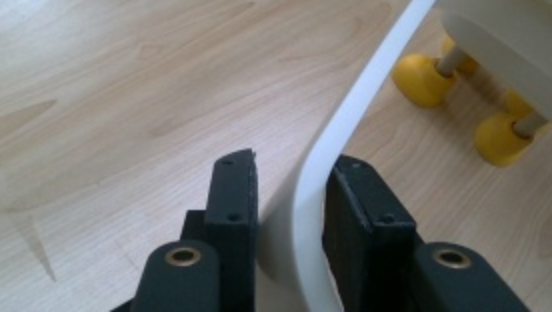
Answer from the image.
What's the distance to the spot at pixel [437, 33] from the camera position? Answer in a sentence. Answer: In camera coordinates, the spot at pixel [437, 33] has a depth of 40.3 centimeters.
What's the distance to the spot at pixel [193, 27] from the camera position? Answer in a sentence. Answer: In camera coordinates, the spot at pixel [193, 27] has a depth of 32.4 centimeters.
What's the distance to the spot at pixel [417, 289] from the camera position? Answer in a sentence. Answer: In camera coordinates, the spot at pixel [417, 289] has a depth of 7.0 centimeters.
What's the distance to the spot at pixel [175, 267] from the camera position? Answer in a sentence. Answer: In camera coordinates, the spot at pixel [175, 267] has a depth of 6.8 centimeters.
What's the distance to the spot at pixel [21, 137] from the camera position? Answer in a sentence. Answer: In camera coordinates, the spot at pixel [21, 137] has a depth of 24.4 centimeters.
